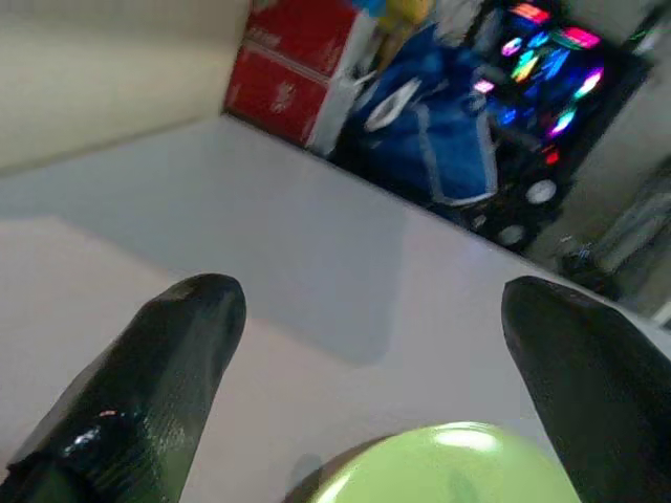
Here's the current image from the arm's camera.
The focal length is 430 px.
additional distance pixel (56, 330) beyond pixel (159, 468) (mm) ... 139
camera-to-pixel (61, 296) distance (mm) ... 223
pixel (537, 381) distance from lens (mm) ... 89
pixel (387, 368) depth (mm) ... 264
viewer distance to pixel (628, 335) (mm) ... 70
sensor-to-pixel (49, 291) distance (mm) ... 222
